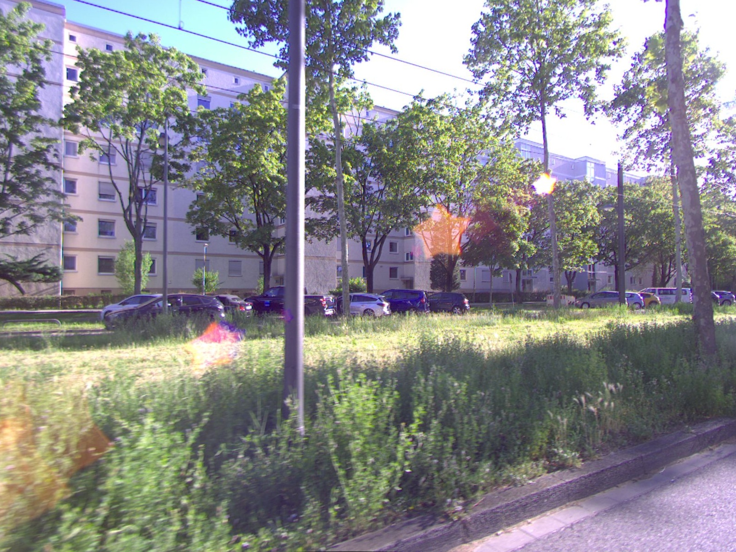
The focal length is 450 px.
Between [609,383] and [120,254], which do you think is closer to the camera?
[609,383]

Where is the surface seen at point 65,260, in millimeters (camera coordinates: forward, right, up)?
(33112, -22713, 1139)

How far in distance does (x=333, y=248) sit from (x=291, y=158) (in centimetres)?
4099

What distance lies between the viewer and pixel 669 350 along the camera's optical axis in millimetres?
6650

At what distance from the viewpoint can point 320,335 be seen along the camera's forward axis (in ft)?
41.3

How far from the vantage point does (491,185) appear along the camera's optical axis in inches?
1404

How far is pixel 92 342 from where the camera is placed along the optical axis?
10.3m

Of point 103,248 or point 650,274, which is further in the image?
point 650,274

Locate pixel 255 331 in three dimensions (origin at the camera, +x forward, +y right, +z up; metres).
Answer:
(12.40, -3.13, -1.49)

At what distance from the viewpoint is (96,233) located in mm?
34158

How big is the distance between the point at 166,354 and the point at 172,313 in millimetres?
4686

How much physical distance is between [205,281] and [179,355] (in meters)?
27.6

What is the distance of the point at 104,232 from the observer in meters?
34.6

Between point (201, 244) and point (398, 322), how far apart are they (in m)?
28.5

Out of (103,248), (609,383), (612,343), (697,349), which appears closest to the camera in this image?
(609,383)

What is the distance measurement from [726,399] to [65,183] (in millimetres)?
44208

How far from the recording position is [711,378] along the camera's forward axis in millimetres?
5037

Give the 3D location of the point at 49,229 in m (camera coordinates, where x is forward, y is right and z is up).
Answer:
(30.93, -22.28, 3.10)

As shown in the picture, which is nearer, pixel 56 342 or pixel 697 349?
pixel 697 349

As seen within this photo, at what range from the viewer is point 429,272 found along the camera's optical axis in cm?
4850

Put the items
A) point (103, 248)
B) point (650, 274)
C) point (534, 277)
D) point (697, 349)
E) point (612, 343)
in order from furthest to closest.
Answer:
point (650, 274) > point (534, 277) > point (103, 248) > point (612, 343) > point (697, 349)

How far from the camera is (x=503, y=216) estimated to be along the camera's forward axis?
33.1 m

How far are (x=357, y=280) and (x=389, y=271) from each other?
9.71 m
